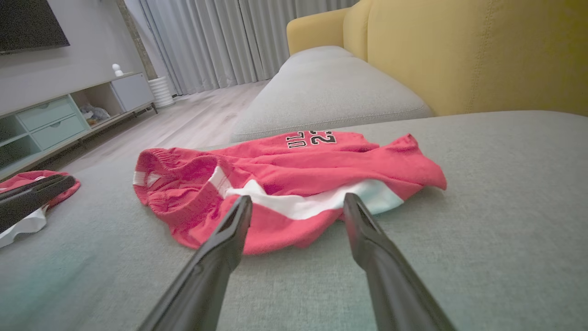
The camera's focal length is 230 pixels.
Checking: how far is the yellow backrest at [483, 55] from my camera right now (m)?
0.438m

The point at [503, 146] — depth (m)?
0.268m

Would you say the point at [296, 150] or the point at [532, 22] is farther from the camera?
the point at [532, 22]

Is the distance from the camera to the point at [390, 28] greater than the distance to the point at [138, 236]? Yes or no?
yes

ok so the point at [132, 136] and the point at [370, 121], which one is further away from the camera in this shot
the point at [132, 136]

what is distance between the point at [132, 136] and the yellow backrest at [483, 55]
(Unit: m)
2.636m

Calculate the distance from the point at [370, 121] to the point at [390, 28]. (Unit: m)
0.635m

